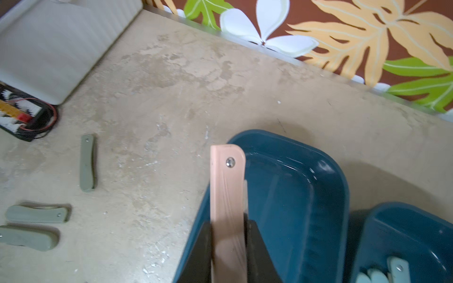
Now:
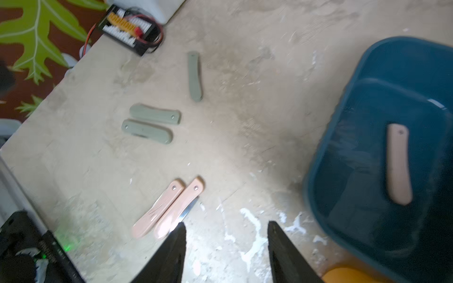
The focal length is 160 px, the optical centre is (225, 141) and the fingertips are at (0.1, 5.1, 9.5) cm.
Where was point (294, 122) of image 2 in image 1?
[188, 202]
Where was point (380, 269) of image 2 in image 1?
out of view
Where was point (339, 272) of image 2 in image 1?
out of view
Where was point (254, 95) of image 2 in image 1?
[150, 177]
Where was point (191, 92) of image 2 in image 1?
[82, 182]
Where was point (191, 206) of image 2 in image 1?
out of view
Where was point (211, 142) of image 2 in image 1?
[103, 238]
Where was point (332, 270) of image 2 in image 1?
out of view
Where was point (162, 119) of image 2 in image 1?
[45, 220]
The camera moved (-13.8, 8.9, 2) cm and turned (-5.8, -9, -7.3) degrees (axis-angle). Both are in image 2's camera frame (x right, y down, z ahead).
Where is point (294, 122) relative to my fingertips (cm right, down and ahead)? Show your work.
In image 1: (188, 202)
Lens distortion: small
Corrected for the turn = (188, 202) rotated by (5.8, 9, 7.3) degrees = (208, 179)
Parallax in x = 208 - 294 = -86 px
Pixels from centre = 208 - 225 = -17 px
Depth = (focal length * move right - pixels from centre * move ahead) / parallax = (160 * (-13.8) - (-17) * 2) / (-86) = (-2208 - (-34)) / (-86) = -2174 / (-86) = 25.3 cm
Right of the camera ≈ 11.1 cm
Down from the camera ≈ -2.8 cm
From the fingertips = (right, down, depth) - fingertips = (11.1, -2.8, 25.3) - (0.1, 5.1, 9.5) = (11.0, -7.9, 15.8) cm
Between the fingers? no
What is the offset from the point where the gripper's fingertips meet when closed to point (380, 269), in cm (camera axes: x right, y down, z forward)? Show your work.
In image 1: out of view, so can't triangulate
Estimated depth ≈ 14.2 cm
Right of the camera ≈ 13.9 cm
Down from the camera ≈ 10.7 cm
From the fingertips = (right, down, depth) - fingertips = (13.9, 10.7, 14.2) - (0.1, 5.1, 9.5) = (13.8, 5.6, 4.7) cm
Between the fingers? no
